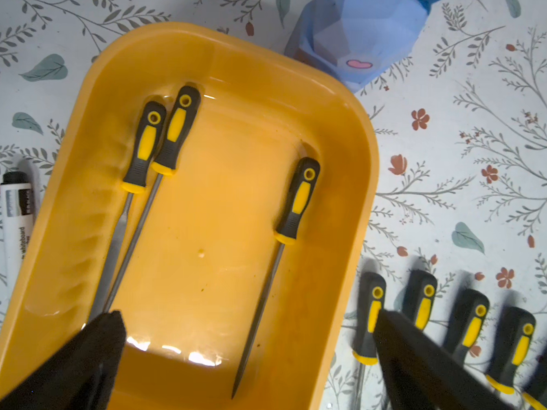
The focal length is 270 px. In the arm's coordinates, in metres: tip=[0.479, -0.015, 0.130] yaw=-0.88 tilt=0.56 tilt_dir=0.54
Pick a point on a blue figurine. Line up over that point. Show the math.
Blue figurine: at (361, 22)
Spot straight below the gripper: (231, 255)
Gap right in the picture ≈ 0.054 m
Gap up in the picture ≈ 0.116 m
Picture right, in the arm's axes = (cos(yaw), sin(yaw)) = (cos(-0.88), sin(-0.88)) = (0.637, -0.771)
Picture up, in the arm's axes = (-sin(yaw), cos(yaw)) = (0.771, 0.637)
Move = gap right × picture right + gap up × picture up = 0.054 × (0.637, -0.771) + 0.116 × (0.771, 0.637) = (0.124, 0.032) m
New position = tip + move = (0.479, -0.015) + (0.124, 0.032) = (0.603, 0.017) m
Length of the move = √(0.124² + 0.032²) = 0.128 m
Lined up before the move (within 0.02 m)? 0.128 ≥ 0.02, so no
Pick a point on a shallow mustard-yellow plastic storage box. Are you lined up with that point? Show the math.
Shallow mustard-yellow plastic storage box: at (276, 114)
Spot straight below the gripper: (231, 255)
Gap right in the picture ≈ 0.033 m
Gap up in the picture ≈ 0.100 m
Picture right, in the arm's axes = (cos(yaw), sin(yaw)) = (cos(-0.88), sin(-0.88)) = (0.637, -0.771)
Picture up, in the arm's axes = (-sin(yaw), cos(yaw)) = (0.771, 0.637)
Move = gap right × picture right + gap up × picture up = 0.033 × (0.637, -0.771) + 0.100 × (0.771, 0.637) = (0.098, 0.038) m
New position = tip + move = (0.479, -0.015) + (0.098, 0.038) = (0.577, 0.023) m
Length of the move = √(0.098² + 0.038²) = 0.105 m
Lined up (within 0.02 m)? 0.105 ≥ 0.02, so no
